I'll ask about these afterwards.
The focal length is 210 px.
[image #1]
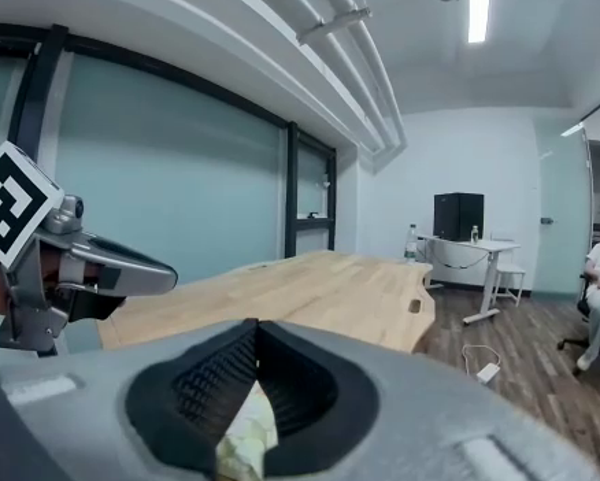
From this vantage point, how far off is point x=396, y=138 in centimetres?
285
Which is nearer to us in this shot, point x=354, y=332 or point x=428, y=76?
point x=354, y=332
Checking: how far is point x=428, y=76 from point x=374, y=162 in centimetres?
172
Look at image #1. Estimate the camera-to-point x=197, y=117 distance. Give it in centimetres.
99
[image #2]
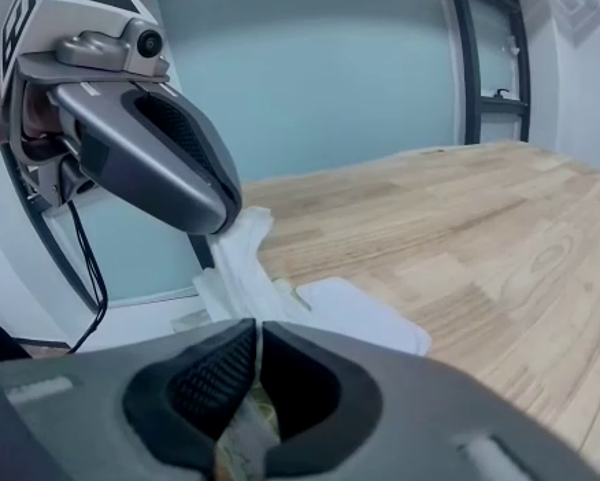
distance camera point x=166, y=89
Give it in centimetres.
10
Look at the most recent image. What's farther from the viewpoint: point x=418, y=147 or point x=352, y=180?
point x=418, y=147
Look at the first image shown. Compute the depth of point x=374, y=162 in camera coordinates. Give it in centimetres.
324
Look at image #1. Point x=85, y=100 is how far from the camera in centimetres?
48
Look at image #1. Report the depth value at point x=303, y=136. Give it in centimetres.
184
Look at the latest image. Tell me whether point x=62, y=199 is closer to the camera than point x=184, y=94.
Yes.
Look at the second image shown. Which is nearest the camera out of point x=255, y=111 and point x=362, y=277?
point x=362, y=277
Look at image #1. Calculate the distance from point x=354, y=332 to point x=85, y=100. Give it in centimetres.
133
